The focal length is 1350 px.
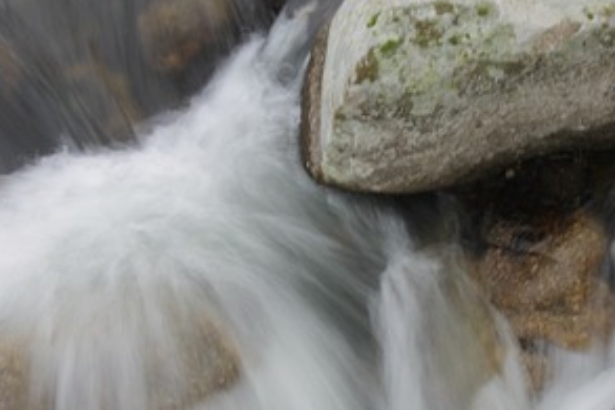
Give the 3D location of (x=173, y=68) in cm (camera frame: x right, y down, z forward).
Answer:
(-67, -68, 680)

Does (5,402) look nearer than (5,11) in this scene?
Yes

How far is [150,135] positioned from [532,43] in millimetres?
2087

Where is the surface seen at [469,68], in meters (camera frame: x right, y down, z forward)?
(0.66, -0.56, 5.54)

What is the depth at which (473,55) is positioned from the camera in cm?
553

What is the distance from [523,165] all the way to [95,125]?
2145mm

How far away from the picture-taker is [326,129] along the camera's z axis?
19.1 ft

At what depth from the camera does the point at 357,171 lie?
576cm

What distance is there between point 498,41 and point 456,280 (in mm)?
1173

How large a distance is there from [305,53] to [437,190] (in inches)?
42.6

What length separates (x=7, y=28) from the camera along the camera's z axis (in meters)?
6.88

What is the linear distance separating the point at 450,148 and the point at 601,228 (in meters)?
0.87

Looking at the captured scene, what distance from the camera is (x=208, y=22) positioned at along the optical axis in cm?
686

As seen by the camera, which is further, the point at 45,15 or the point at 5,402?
the point at 45,15

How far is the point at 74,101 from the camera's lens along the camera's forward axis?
674 cm

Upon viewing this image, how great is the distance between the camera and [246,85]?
22.1 feet

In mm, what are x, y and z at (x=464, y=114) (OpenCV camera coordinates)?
(659, -377, 5635)

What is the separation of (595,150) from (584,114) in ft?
1.07

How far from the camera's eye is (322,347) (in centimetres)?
611

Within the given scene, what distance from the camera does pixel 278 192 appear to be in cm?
644
